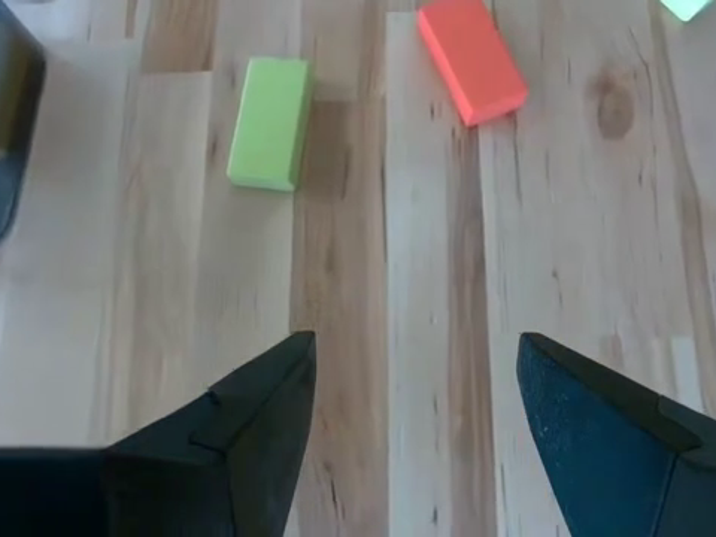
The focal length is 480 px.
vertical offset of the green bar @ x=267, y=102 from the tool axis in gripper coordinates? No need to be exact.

Up: 5 centimetres.

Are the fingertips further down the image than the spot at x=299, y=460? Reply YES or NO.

NO.

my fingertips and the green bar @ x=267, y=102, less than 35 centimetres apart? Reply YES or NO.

YES.

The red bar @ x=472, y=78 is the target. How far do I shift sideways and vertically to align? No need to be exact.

Right: 3 centimetres, then up: 6 centimetres.

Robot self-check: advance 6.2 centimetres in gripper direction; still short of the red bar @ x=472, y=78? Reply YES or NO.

YES.

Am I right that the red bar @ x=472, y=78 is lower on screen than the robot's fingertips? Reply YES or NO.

NO.

